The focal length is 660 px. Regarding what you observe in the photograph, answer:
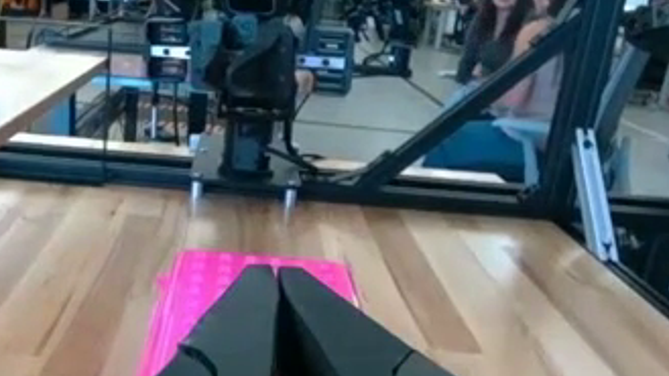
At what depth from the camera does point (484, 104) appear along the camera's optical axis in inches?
29.93

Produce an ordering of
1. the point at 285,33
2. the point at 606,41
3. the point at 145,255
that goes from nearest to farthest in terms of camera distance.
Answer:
the point at 145,255, the point at 285,33, the point at 606,41

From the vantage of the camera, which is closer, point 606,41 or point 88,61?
point 88,61

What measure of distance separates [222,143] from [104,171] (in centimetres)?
16.0

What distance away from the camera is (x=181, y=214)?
0.695 meters

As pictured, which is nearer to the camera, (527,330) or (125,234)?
(527,330)

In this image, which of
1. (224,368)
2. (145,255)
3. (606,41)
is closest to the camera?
(224,368)

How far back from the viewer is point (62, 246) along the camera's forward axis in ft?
1.877

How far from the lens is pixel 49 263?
537 millimetres

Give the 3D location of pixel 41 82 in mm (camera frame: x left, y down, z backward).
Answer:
(252, -91, -535)

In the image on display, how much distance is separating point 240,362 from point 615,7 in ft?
2.541

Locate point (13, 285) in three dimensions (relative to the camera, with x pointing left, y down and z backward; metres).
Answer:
(0.256, 0.078, -0.492)

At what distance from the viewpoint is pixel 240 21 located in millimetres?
648

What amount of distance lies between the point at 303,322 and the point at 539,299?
22.51 inches

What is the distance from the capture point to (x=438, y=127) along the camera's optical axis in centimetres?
76.7

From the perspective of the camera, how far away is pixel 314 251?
648 mm

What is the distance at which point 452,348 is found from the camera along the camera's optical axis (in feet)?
1.675

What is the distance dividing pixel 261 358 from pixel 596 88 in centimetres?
77.9

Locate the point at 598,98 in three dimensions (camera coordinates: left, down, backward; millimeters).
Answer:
(-289, -100, -789)

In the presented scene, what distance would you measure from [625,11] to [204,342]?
798 millimetres

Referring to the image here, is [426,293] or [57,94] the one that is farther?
[426,293]

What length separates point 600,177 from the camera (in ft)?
2.583

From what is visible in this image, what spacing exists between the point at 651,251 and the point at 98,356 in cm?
70.1
